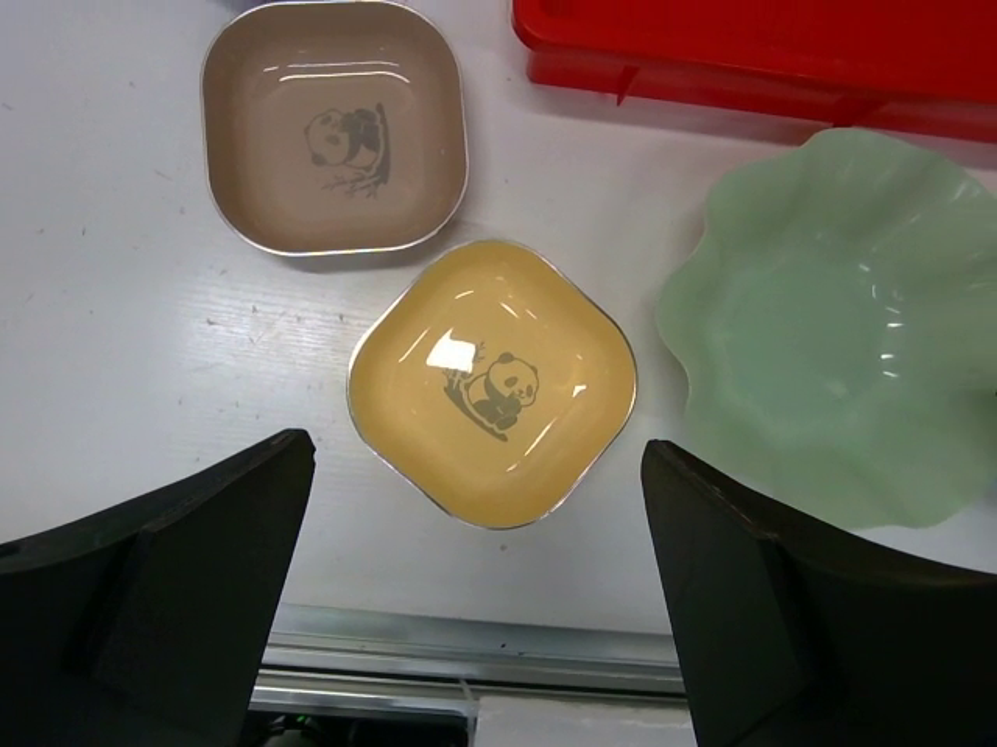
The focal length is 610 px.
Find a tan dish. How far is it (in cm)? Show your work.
Pixel: (493, 382)
Edge pixels: (410, 480), (577, 289)
Size in the image = √((577 - 410)² + (480 - 289)²) = 254 px
Physical size ≈ 14.4 cm
Distance = focal length × physical size / size in the image = 610 × 14.4 / 254 = 34.6 cm
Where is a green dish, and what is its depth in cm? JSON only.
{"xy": [829, 315], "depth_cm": 39.5}
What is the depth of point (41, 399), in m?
0.349
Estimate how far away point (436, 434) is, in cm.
36.8
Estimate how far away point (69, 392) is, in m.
0.350
